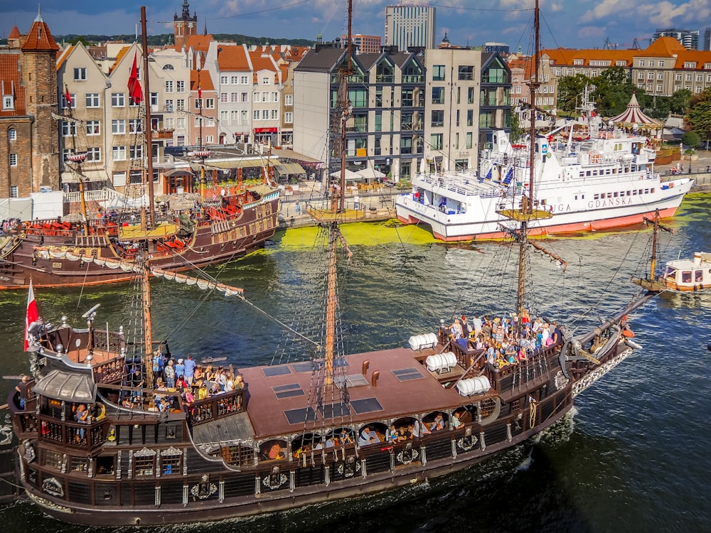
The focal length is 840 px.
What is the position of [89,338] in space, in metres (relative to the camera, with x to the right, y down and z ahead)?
(-9.76, 2.65, 31.02)

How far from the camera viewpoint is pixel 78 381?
27.4 meters

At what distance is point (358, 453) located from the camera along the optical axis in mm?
30156

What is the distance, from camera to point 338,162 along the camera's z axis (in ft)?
262

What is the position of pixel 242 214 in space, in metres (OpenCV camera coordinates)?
(-7.77, -3.61, 58.25)

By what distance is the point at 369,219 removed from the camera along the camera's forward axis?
72750mm

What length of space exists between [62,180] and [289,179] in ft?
71.6

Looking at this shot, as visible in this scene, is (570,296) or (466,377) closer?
(466,377)

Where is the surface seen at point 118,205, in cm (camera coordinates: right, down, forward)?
(-1708, -438, 6081)

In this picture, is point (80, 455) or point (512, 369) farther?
point (512, 369)

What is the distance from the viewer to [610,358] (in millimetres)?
37688

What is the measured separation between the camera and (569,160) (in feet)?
236

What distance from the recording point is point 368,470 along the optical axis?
30484mm

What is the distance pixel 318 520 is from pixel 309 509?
671 mm

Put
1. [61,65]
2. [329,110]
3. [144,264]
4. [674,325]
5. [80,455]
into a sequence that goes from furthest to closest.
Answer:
[329,110], [61,65], [674,325], [144,264], [80,455]

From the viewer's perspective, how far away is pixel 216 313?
157 ft

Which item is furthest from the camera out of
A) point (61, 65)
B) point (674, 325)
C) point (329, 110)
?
point (329, 110)

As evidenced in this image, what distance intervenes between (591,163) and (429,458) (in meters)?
47.4

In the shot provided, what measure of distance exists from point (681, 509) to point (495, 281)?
26559 millimetres

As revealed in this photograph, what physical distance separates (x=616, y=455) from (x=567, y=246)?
33910 mm

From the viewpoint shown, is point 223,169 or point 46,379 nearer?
point 46,379

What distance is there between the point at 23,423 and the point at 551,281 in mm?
36601

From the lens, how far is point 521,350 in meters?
34.5
